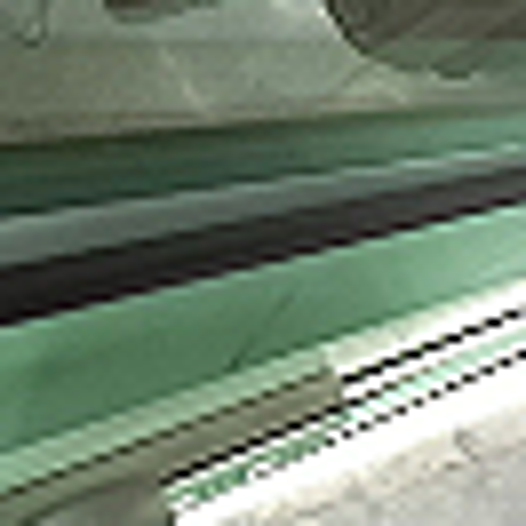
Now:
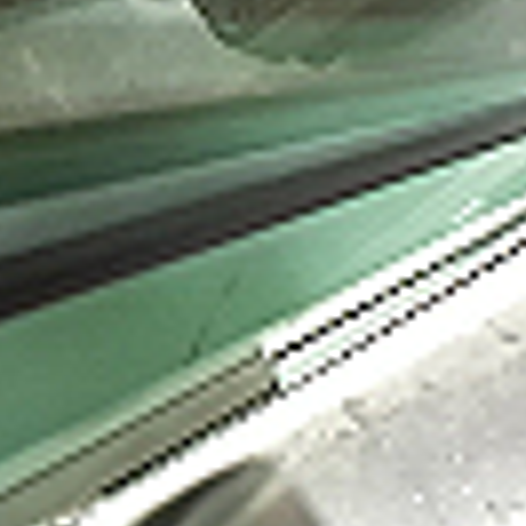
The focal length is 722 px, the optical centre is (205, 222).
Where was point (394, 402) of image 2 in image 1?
[507, 439]
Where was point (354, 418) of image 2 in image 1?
[464, 450]
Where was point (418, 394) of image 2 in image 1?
out of view
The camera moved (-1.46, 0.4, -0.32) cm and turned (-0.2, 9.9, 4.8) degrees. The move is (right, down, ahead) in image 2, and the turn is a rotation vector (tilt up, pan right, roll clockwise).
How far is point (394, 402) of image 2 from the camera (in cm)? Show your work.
In image 1: (507, 439)
Lens distortion: small
Without the rotation = (507, 439) rotated by (0.2, -9.9, -4.8) degrees = (385, 405)
Shift in x = 385 - 394 = -9 px, too small to triangulate
Depth ≈ 130.8 cm
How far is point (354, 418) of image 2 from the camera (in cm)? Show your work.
In image 1: (464, 450)
Lens distortion: small
Without the rotation = (464, 450) rotated by (0.2, -9.9, -4.8) degrees = (347, 420)
Shift in x = 347 - 354 = -7 px, too small to triangulate
Depth ≈ 138.2 cm
